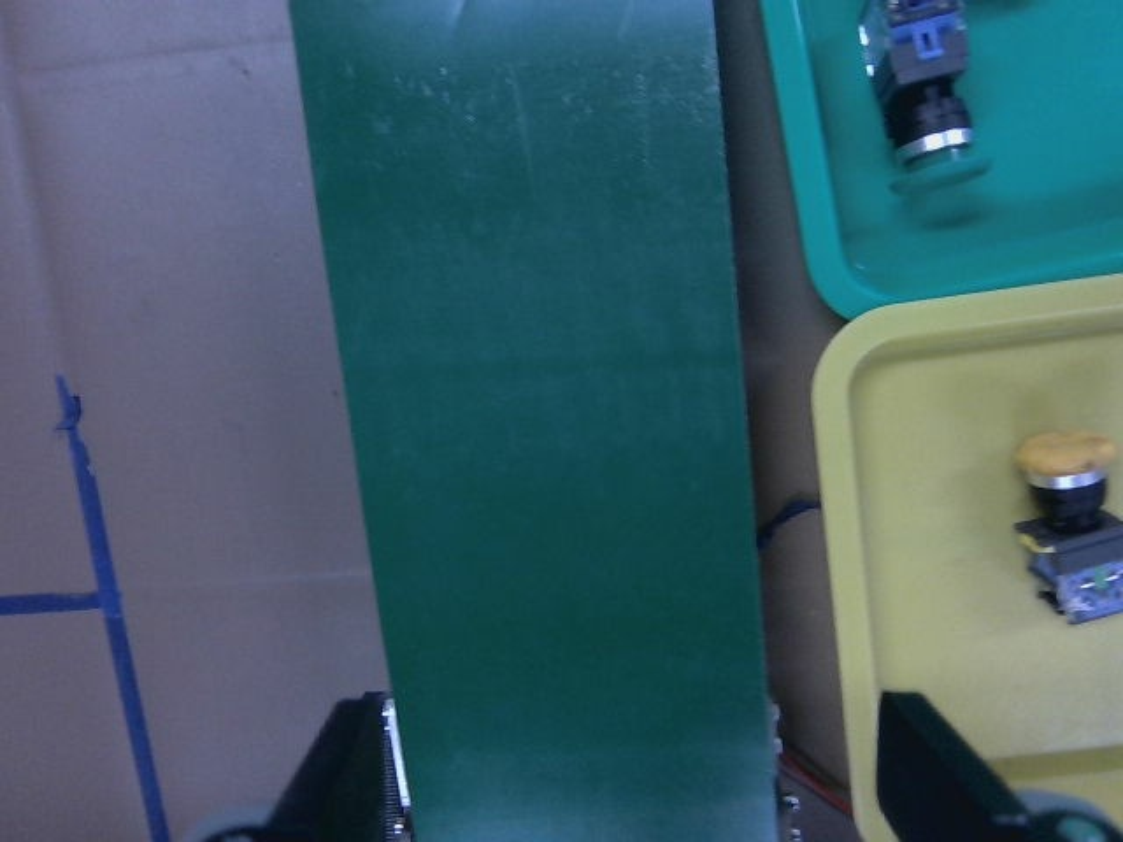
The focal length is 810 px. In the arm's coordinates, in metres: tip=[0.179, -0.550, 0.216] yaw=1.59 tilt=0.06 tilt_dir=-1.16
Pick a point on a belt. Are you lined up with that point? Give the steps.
Belt: at (525, 441)
Going straight down, the gripper lands at: (621, 528)
Offset right in the picture ≈ -0.035 m
Offset up in the picture ≈ 0.034 m
Picture right, in the arm's axes = (cos(yaw), sin(yaw)) = (cos(1.59), sin(1.59)) = (-0.019, 1.000)
Picture up, in the arm's axes = (-sin(yaw), cos(yaw)) = (-1.000, -0.019)
Move = offset right × picture right + offset up × picture up = -0.035 × (-0.019, 1.000) + 0.034 × (-1.000, -0.019) = (-0.033, -0.036) m
Target = tip + move = (0.179, -0.550) + (-0.033, -0.036) = (0.146, -0.586) m
Length of the move = √((-0.033)² + (-0.036)²) = 0.049 m
Lined up (within 0.02 m)? 0.049 ≥ 0.02, so no
